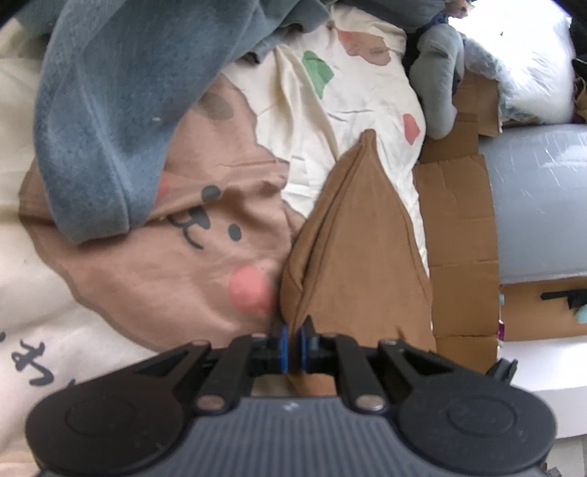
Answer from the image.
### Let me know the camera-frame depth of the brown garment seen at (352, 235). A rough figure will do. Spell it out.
Ten inches.

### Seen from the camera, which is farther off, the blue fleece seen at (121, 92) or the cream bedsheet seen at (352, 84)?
The cream bedsheet.

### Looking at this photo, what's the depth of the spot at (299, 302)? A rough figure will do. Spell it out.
Six inches.

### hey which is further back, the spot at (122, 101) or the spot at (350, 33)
The spot at (350, 33).

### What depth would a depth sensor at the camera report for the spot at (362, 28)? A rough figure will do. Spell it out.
Thirteen inches.

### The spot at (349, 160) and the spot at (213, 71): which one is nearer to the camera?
The spot at (213, 71).

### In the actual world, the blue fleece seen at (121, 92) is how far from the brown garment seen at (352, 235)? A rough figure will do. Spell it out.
Nine inches.

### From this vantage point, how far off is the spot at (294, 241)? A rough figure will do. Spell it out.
Eight inches.

